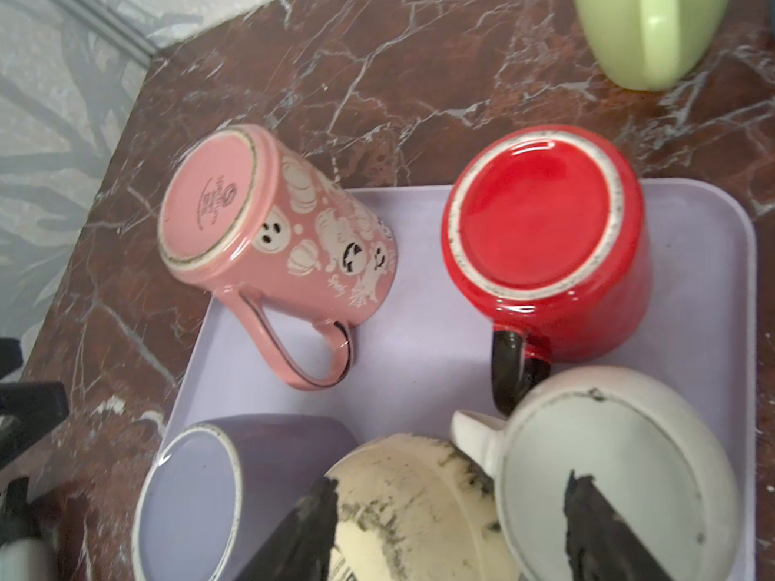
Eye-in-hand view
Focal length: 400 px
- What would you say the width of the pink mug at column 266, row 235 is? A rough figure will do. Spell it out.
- Eighty-one millimetres
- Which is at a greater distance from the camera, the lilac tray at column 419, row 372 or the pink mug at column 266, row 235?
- The lilac tray
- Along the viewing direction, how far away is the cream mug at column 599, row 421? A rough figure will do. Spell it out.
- One hundred nine millimetres
